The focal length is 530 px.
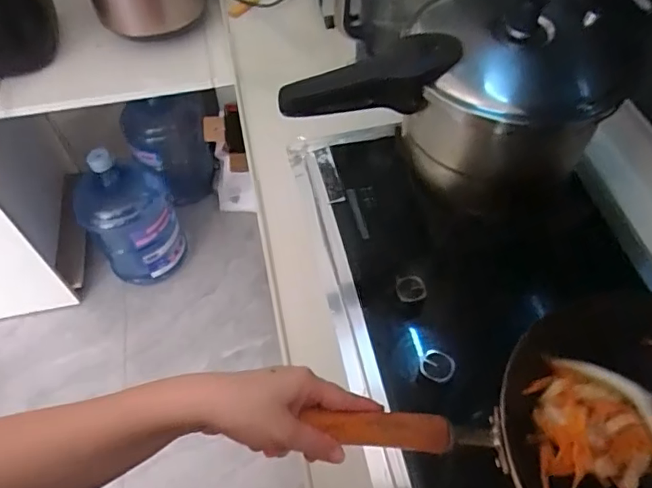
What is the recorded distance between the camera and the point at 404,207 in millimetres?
797

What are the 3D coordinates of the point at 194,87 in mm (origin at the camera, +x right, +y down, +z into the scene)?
(-289, -342, 1147)

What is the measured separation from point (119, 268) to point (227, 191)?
1.398 feet

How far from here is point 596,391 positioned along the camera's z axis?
539mm

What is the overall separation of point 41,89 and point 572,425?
1.074 metres

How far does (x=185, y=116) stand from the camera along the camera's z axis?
58.03 inches

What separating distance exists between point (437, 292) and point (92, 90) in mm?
779

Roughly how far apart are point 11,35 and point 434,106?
86.9cm

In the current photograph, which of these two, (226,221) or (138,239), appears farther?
(226,221)

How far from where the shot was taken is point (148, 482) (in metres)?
1.299

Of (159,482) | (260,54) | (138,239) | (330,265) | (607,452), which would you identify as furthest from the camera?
(138,239)

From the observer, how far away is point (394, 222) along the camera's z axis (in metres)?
0.796

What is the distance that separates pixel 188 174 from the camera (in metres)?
1.648

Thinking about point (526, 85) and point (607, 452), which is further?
point (526, 85)

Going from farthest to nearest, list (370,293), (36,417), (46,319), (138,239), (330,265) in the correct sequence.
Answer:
1. (46,319)
2. (138,239)
3. (330,265)
4. (370,293)
5. (36,417)

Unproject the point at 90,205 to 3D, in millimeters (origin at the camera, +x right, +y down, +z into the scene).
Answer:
(-618, -102, 1363)

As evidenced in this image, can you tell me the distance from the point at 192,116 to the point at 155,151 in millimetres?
174

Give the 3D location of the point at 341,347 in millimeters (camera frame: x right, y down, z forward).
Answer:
(31, 207, 1051)

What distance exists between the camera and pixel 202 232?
1.725 meters

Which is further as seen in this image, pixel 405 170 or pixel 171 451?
pixel 171 451

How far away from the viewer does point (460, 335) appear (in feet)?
2.257

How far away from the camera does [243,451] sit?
4.288ft

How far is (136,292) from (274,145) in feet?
2.536
